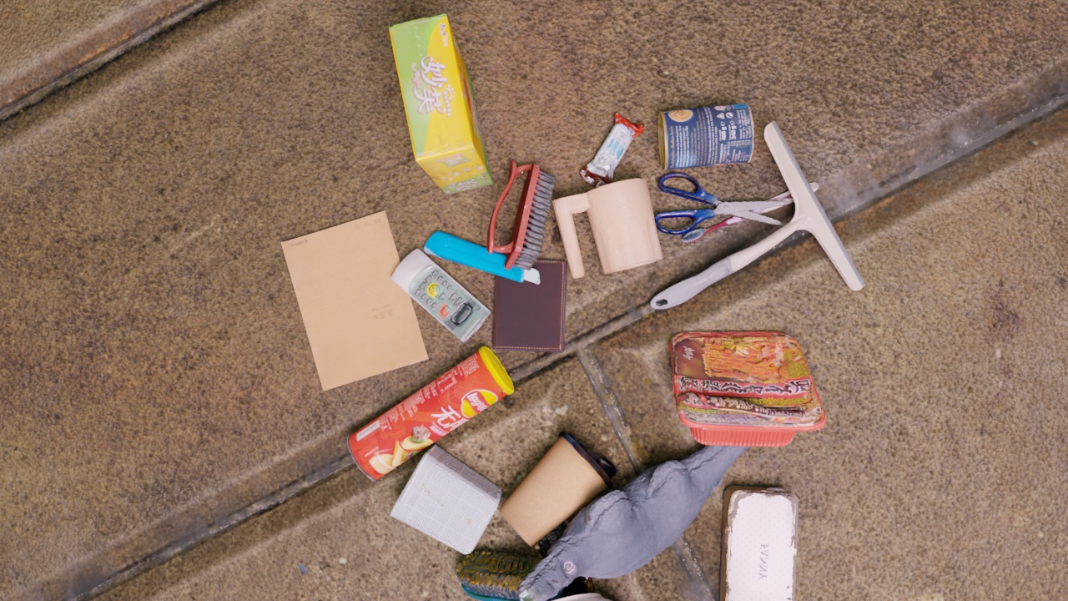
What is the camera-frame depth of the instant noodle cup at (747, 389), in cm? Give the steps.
Edges: (673, 389), (816, 389)
Actual size parallel to the image plane ≈ 17.3 cm
Size in the image = 816 - 673 = 143 px
Focal length ≈ 770 px
Distance = focal length · actual size / size in the image = 770 · 17.3 / 143 = 93.2 cm
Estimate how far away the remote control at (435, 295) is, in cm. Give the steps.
Edges: (401, 261), (479, 329)
Actual size parallel to the image plane ≈ 13.7 cm
Size in the image = √((479 - 401)² + (329 - 261)²) = 103 px
Distance = focal length · actual size / size in the image = 770 · 13.7 / 103 = 102.4 cm
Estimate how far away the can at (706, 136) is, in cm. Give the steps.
Edges: (659, 141), (753, 131)
Actual size parallel to the image plane ≈ 12.1 cm
Size in the image = √((753 - 659)² + (141 - 131)²) = 95 px
Distance = focal length · actual size / size in the image = 770 · 12.1 / 95 = 98.1 cm
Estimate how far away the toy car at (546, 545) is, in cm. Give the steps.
Edges: (561, 523), (580, 594)
Actual size parallel to the image plane ≈ 9.4 cm
Size in the image = √((580 - 561)² + (594 - 523)²) = 73 px
Distance = focal length · actual size / size in the image = 770 · 9.4 / 73 = 99.2 cm
